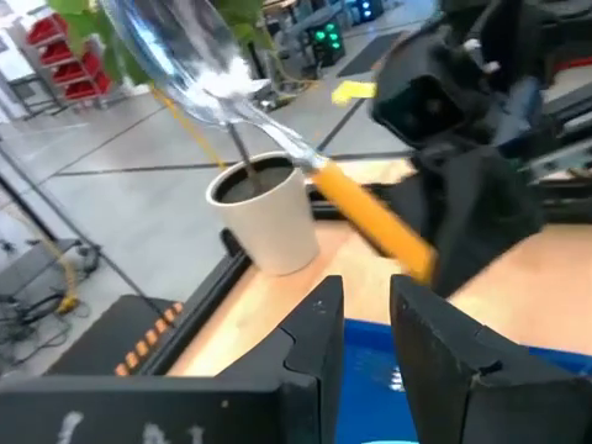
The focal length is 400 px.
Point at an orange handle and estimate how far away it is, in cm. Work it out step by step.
Position in the image: (358, 204)
Edge pixels: (320, 169), (432, 271)
Span in the image = sqrt((432 - 320)^2 + (271 - 169)^2) = 151 px
Actual span: about 7.2 cm
Depth = focal length * actual span / span in the image = 400 * 7.2 / 151 = 19.1 cm
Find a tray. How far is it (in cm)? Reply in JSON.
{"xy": [374, 417], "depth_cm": 36.0}
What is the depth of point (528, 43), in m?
0.25
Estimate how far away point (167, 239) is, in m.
2.58
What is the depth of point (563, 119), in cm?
19.4
